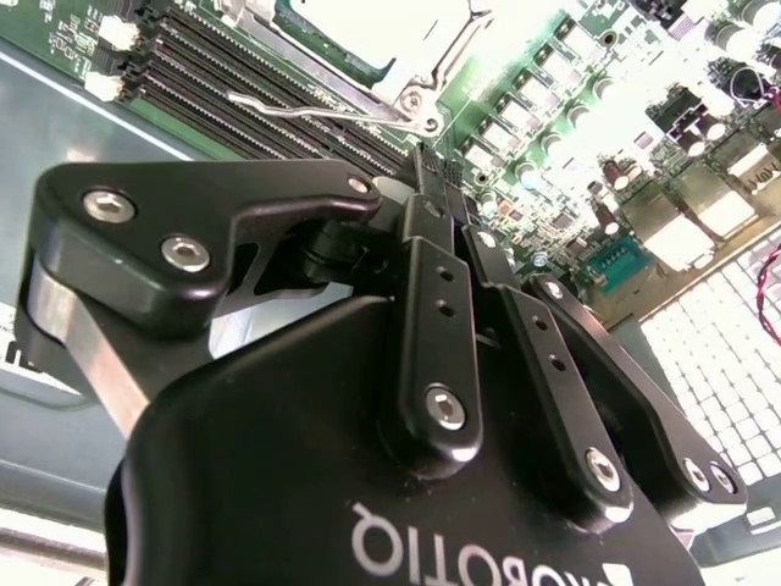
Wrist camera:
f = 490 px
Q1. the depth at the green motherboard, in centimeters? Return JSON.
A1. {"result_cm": 19.2}

